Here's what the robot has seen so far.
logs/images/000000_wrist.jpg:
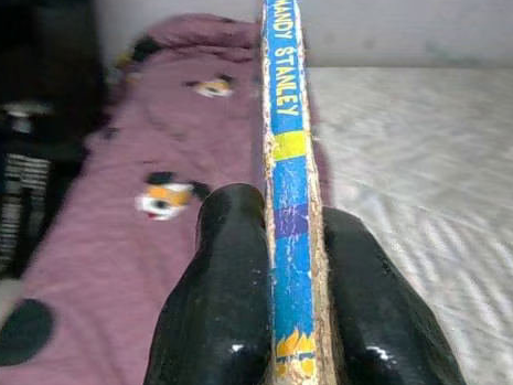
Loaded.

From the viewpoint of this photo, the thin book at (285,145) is nine centimetres away.
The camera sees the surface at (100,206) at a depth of seventy-three centimetres.
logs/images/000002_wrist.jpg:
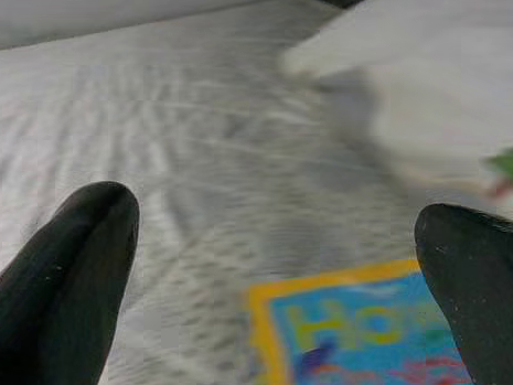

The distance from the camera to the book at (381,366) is twenty-nine centimetres.
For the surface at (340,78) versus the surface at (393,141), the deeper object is the surface at (340,78).
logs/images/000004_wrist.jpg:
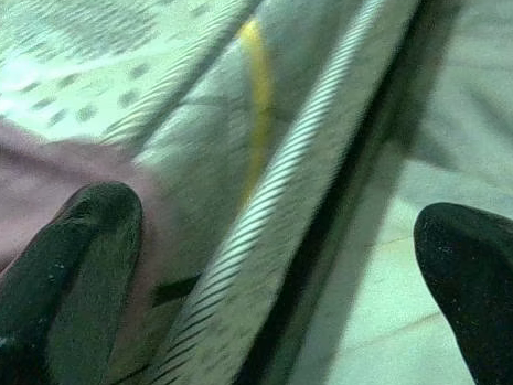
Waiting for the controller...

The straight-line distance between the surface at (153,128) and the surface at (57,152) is four centimetres.
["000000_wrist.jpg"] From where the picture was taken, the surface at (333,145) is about ninety-four centimetres away.
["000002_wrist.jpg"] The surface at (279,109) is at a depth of sixty-six centimetres.
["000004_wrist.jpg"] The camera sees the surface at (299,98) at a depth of twenty-six centimetres.
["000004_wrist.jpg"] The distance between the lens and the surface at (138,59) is nineteen centimetres.
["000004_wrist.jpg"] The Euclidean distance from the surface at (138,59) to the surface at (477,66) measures eighty-four centimetres.
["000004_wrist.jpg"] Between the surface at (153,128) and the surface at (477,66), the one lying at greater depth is the surface at (477,66).
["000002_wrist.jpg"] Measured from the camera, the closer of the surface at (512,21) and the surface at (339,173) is the surface at (512,21).
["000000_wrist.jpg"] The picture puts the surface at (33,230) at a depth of one hundred seven centimetres.
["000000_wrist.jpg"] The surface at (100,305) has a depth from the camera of fifty-five centimetres.
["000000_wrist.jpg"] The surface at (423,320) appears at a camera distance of seven centimetres.
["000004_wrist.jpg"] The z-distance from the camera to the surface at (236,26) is twenty-two centimetres.
